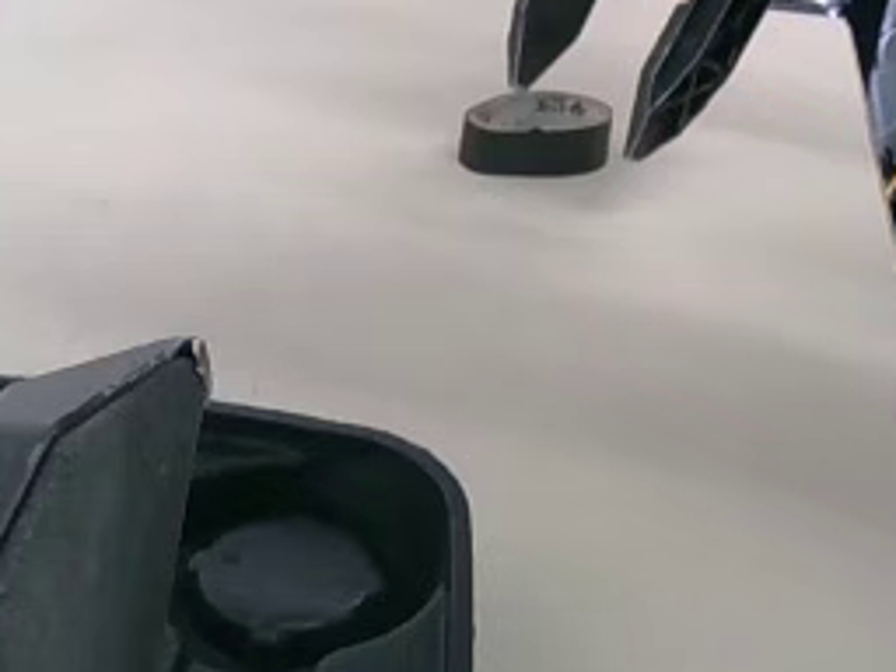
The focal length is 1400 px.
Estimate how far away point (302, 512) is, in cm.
28.0
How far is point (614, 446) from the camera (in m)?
0.345
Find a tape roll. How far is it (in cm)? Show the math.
Position in the image: (533, 134)
Endpoints: (460, 133), (610, 133)
Size in pixels = 610 - 460 = 150 px
True size ≈ 5.3 cm
Distance = focal length · true size / size in pixels = 1400 · 5.3 / 150 = 49.5 cm
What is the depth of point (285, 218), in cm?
43.9
